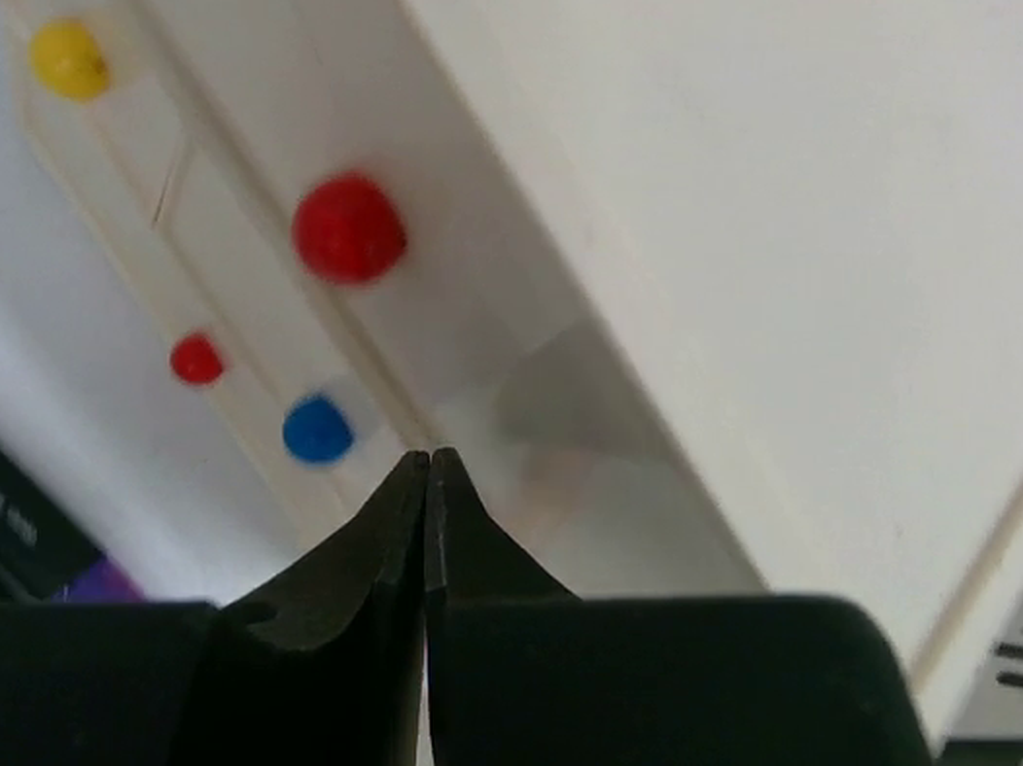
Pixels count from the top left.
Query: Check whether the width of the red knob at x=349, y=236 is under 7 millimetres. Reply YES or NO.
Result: NO
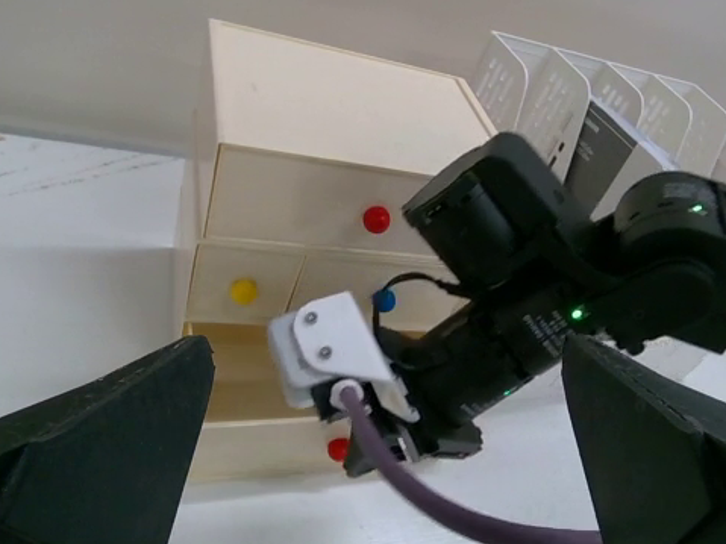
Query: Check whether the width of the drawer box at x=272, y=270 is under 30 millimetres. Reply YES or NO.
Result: NO
